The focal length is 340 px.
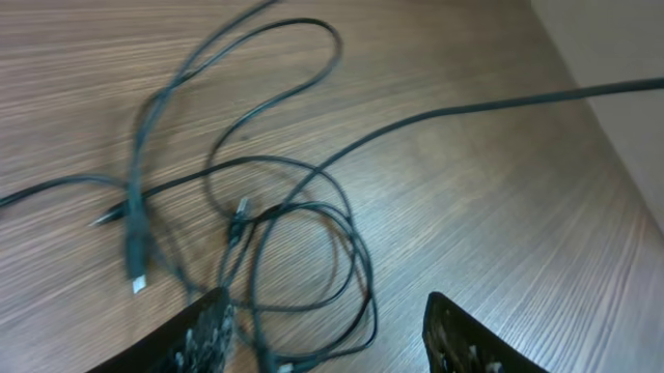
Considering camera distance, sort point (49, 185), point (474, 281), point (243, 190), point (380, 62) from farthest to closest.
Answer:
point (380, 62), point (474, 281), point (243, 190), point (49, 185)

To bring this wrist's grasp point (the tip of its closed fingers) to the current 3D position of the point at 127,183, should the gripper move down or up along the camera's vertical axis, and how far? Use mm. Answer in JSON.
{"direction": "up", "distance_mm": 36}

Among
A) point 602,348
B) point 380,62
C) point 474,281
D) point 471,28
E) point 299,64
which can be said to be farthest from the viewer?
point 471,28

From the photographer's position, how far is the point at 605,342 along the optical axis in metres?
0.441

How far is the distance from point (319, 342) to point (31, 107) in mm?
233

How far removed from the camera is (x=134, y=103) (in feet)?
0.737

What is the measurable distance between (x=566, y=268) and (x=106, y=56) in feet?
1.827

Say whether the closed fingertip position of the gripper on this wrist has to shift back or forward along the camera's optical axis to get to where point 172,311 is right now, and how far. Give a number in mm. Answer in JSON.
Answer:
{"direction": "forward", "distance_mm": 103}

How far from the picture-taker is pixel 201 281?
212 mm

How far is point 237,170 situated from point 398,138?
0.179 metres

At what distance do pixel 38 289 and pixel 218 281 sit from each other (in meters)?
0.090

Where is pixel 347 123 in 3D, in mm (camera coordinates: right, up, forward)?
(14, 61, 321)

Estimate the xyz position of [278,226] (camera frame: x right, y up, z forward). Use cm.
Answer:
(-4.0, -2.9, 25.2)

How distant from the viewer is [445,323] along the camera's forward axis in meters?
0.079

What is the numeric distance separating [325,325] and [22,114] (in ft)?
0.757

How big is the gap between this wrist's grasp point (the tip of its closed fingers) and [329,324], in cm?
16.7

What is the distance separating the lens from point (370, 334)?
263 mm

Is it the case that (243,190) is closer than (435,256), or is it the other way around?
(243,190)

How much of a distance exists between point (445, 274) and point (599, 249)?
0.360 meters

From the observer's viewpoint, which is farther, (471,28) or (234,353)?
(471,28)

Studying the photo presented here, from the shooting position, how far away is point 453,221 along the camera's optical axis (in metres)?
0.358

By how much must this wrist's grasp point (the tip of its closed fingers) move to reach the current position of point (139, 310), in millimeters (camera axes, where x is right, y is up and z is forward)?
(-109, -37, 95)

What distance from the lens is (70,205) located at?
7.43 inches

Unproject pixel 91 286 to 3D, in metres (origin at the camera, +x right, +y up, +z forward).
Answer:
(-0.132, -0.054, 0.183)

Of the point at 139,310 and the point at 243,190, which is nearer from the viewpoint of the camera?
the point at 139,310

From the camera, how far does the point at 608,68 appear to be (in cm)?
66.8

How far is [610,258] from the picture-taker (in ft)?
1.734
